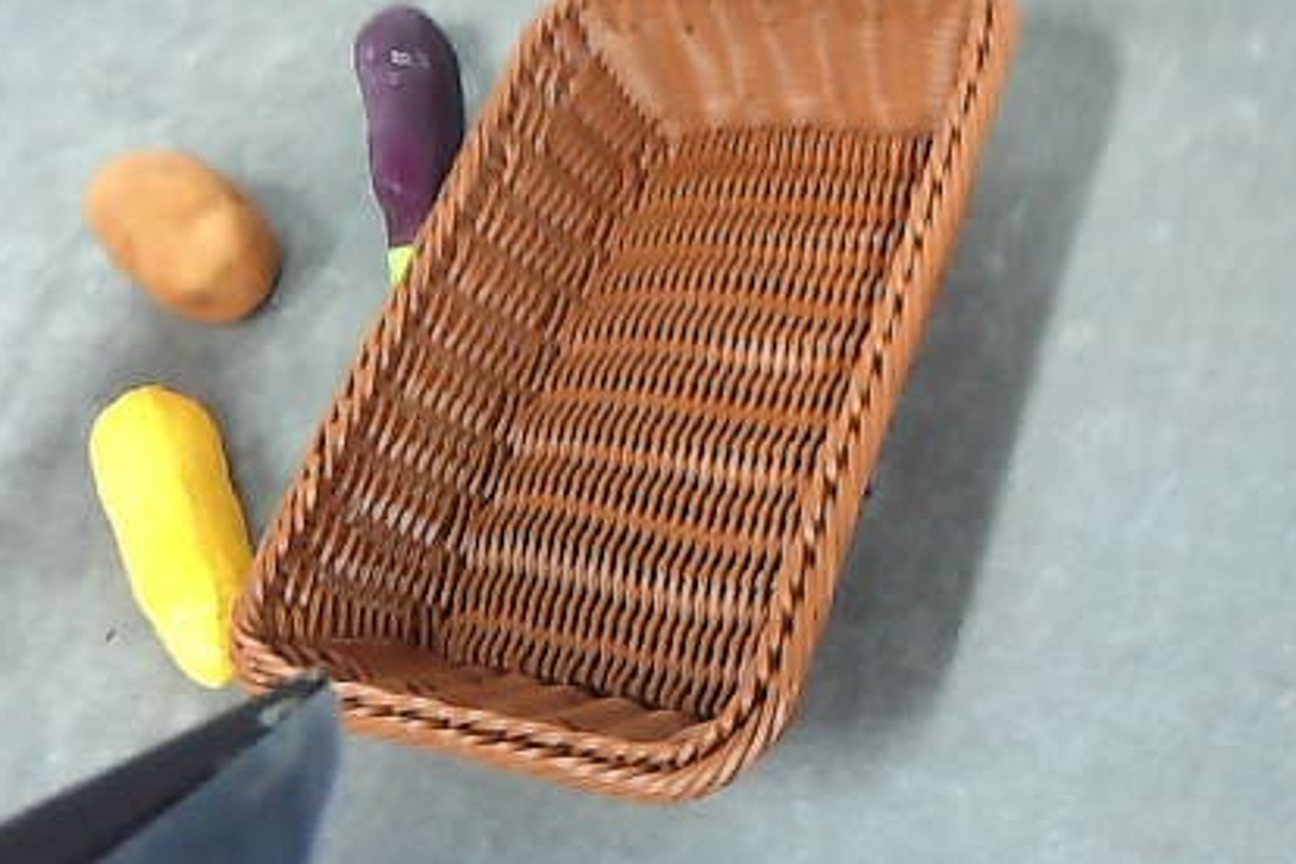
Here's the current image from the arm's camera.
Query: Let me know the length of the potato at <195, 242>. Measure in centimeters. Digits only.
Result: 8.1
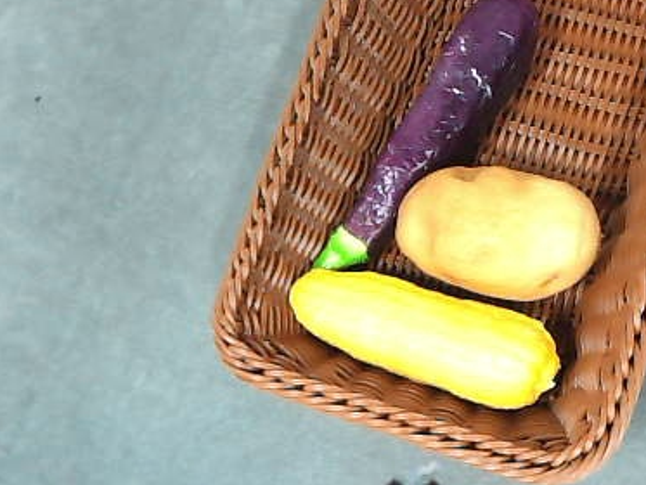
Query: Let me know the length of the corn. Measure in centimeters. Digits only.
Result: 13.1
